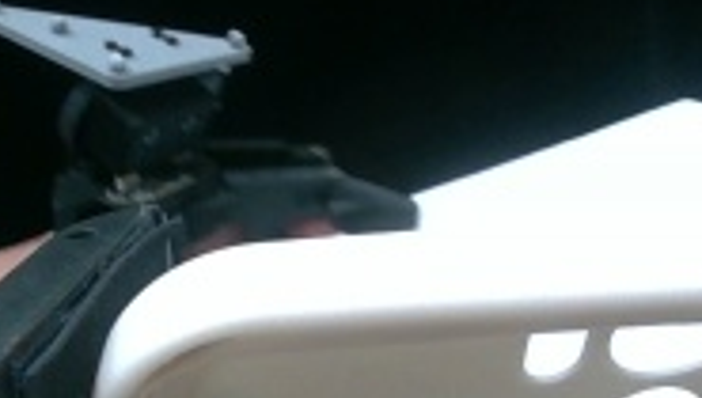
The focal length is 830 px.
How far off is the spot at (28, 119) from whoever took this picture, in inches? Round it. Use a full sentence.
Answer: The z-distance from the camera to the spot at (28, 119) is 42 in.
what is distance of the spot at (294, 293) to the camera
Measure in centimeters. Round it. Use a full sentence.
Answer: From the lens, the spot at (294, 293) is about 7 cm away.
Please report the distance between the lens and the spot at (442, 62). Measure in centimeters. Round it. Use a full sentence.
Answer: Relative to the camera, the spot at (442, 62) sits at a depth of 128 cm.
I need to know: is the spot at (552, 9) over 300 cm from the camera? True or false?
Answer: False.
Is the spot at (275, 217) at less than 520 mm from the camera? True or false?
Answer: True.
